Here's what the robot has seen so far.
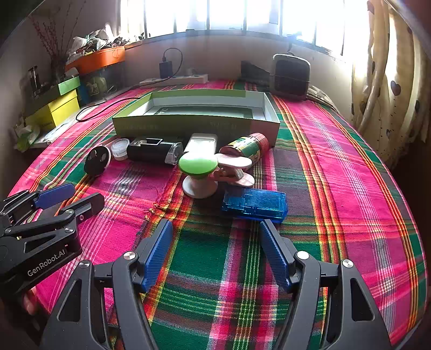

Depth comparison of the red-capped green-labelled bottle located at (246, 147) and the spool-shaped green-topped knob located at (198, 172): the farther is the red-capped green-labelled bottle.
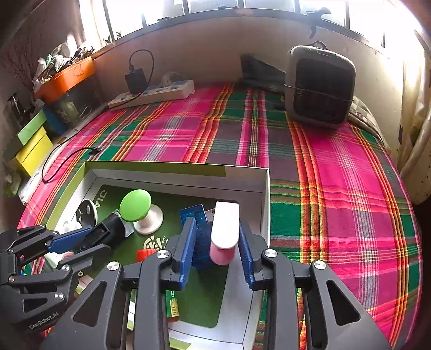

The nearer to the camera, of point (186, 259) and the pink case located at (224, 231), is point (186, 259).
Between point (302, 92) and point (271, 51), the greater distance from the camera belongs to point (271, 51).
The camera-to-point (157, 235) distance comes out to 14.4 centimetres.
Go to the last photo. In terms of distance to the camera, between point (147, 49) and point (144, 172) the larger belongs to point (147, 49).
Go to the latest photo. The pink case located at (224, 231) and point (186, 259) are 3.2 centimetres apart.
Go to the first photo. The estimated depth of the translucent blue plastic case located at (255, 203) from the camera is 12.6 centimetres.
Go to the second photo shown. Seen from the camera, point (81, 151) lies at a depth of 27.2 centimetres.
